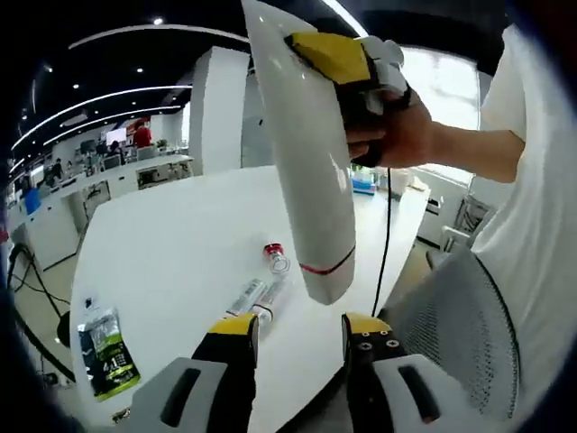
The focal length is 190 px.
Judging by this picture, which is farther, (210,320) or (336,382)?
(210,320)

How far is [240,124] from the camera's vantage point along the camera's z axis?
2.552 metres

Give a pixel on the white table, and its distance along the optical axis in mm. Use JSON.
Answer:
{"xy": [162, 244], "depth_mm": 372}

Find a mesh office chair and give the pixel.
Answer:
[460,325]

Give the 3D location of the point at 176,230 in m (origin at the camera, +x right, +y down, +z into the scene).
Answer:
(-0.320, 0.008, 0.432)

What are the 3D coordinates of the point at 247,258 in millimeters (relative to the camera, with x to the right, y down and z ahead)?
(-99, 62, 369)

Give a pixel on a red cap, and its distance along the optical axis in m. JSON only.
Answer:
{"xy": [273, 248], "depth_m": 0.371}

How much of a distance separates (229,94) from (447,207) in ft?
10.843

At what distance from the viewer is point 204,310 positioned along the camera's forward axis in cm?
24.0

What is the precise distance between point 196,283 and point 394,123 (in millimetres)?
366

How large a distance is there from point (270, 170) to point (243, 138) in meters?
2.615

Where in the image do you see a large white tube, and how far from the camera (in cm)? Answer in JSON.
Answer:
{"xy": [311, 172], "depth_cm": 8.3}

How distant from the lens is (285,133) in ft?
0.246

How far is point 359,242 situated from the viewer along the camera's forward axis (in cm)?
47.2

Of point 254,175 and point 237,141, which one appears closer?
point 254,175

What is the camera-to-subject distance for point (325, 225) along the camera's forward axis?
0.315ft

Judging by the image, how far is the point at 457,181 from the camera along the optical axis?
5.273ft

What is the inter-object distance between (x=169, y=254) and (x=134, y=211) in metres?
0.387

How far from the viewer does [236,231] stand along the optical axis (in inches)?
18.10

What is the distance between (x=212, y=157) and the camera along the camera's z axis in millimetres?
2485

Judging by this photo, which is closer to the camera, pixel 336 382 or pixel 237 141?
pixel 336 382
